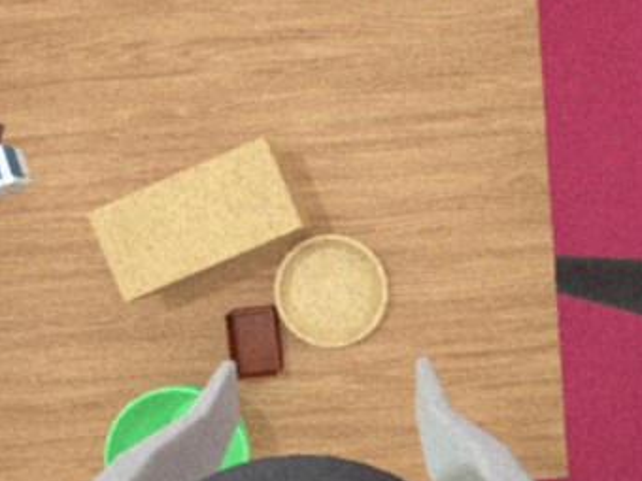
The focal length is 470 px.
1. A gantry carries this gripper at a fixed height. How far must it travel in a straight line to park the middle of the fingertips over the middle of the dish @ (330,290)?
26 millimetres.
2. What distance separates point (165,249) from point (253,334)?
128 millimetres.
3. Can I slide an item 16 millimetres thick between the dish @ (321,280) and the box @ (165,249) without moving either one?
No.
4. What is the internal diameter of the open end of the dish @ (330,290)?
102 millimetres.
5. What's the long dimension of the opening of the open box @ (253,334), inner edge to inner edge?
65 millimetres.
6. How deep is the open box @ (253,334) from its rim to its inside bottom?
24 millimetres.
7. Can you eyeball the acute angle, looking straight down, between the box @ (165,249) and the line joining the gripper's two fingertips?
22 deg.
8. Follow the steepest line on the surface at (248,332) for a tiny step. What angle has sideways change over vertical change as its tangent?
90 deg.
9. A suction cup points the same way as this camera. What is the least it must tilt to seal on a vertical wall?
84 deg.
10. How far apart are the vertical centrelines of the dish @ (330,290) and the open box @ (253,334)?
93 millimetres.
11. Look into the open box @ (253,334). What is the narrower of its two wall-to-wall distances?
45 millimetres.
